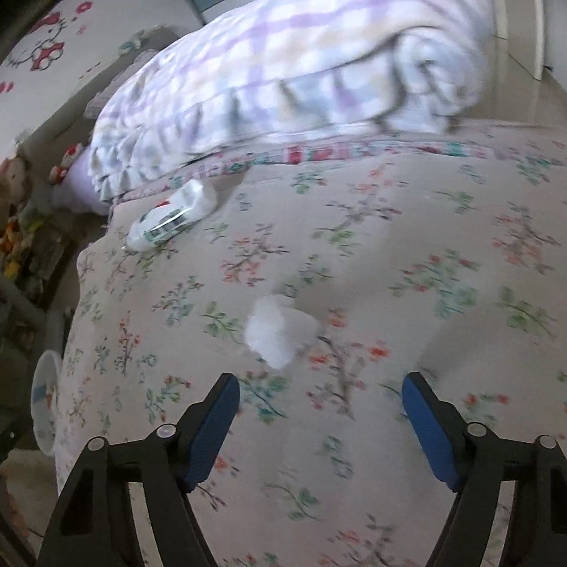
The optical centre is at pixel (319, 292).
What is the position of the bottle in meters, measured from the camera along the axes x right, y forward, z up?
(-0.133, 0.207, 0.083)
How is the tissue positioned relative to the camera? Give its x, y, z in meters, where the axes are x right, y forward, z up.
(-0.024, 0.139, -0.014)
